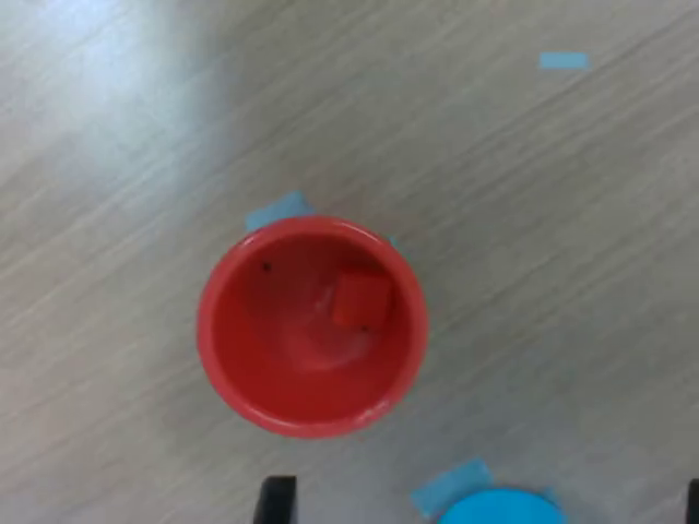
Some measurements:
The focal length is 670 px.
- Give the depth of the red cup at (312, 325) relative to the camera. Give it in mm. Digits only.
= 345
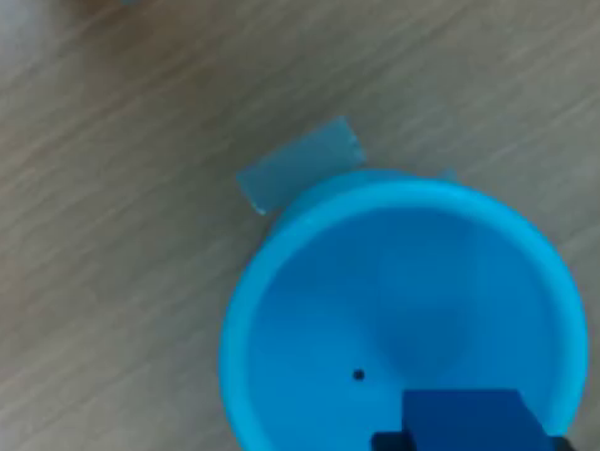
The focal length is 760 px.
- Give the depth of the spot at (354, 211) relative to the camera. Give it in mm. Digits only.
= 199
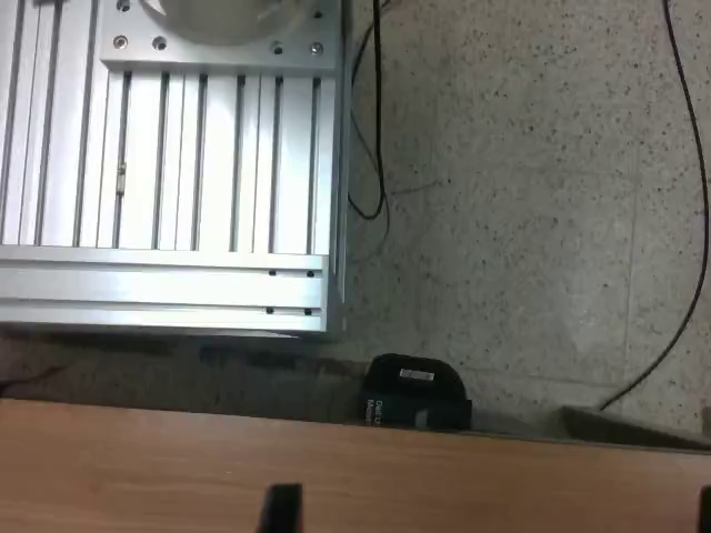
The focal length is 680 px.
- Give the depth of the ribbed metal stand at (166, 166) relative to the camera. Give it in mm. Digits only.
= 595
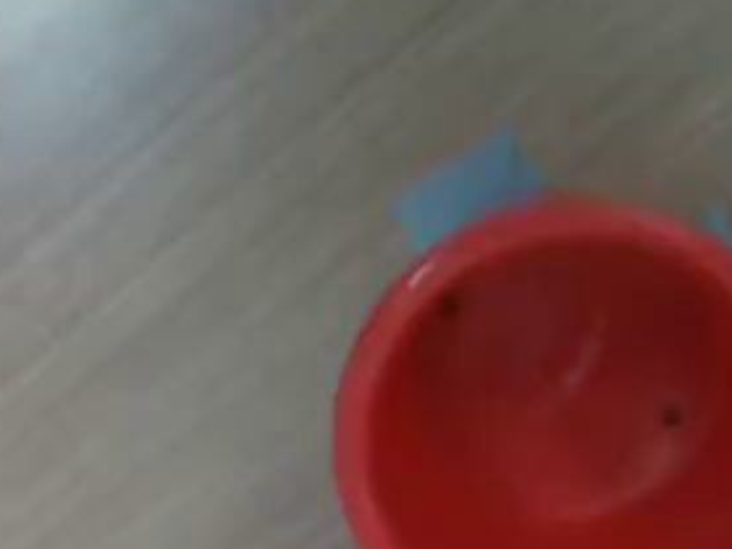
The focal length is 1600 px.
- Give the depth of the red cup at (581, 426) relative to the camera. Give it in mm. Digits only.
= 377
